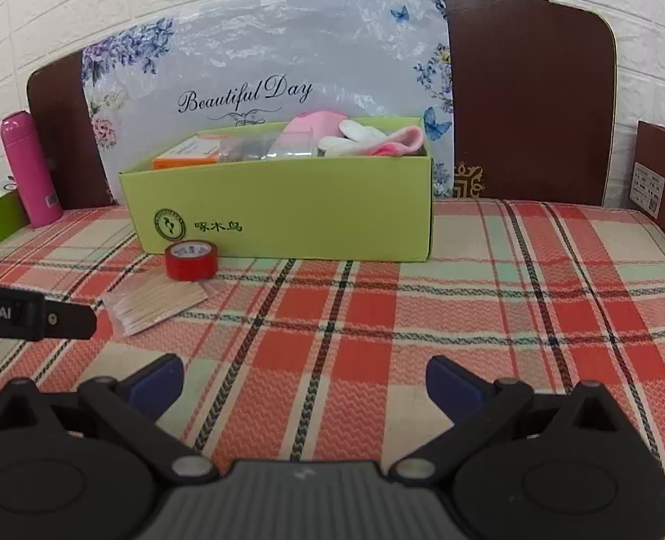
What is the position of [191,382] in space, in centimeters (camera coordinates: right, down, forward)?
(-8.5, 6.9, 21.5)

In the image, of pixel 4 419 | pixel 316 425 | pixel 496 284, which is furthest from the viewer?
pixel 496 284

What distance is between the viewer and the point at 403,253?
305 millimetres

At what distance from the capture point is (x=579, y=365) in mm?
200

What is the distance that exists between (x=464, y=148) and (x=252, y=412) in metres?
0.354

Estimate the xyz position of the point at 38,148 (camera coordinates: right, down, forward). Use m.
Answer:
(-0.466, -0.196, 0.452)

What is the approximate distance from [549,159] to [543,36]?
144 millimetres

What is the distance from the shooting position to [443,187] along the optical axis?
1.402 ft

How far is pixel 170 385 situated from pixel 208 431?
89 mm

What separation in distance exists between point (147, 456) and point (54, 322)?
0.125 m

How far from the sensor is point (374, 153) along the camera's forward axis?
278 millimetres

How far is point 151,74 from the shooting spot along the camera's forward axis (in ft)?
1.313

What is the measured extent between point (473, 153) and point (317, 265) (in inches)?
9.13

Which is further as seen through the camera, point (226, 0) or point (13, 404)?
point (226, 0)

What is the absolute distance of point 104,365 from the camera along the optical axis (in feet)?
0.745

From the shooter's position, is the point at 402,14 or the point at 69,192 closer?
the point at 402,14

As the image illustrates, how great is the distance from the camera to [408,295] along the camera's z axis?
0.904 ft

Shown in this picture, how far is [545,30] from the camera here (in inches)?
12.13

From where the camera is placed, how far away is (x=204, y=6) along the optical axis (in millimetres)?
361

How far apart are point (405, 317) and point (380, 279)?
4.6cm

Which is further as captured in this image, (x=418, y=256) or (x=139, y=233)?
(x=139, y=233)

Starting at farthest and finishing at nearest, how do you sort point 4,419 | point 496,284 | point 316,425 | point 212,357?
1. point 496,284
2. point 212,357
3. point 316,425
4. point 4,419

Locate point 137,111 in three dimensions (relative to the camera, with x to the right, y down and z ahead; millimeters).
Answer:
(-257, -212, 428)
